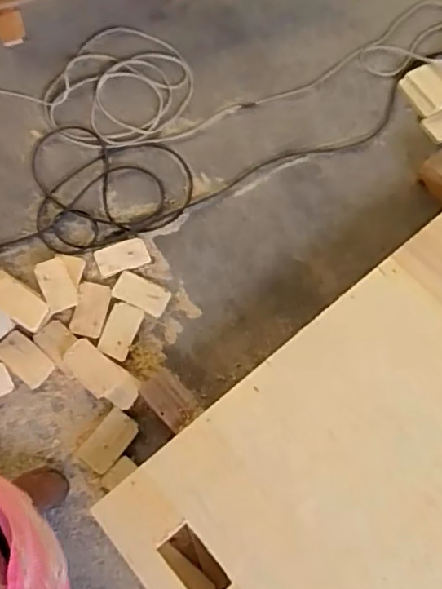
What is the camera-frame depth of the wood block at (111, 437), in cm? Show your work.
Opposite edges: (129, 416), (86, 467)
Physical size across the view ~ 15.7 cm
Size in pixels = sqrt((129 - 86)**2 + (467 - 416)**2) = 67 px
Focal length ~ 560 px
Depth = focal length * physical size / size in pixels = 560 * 15.7 / 67 = 131.2 cm
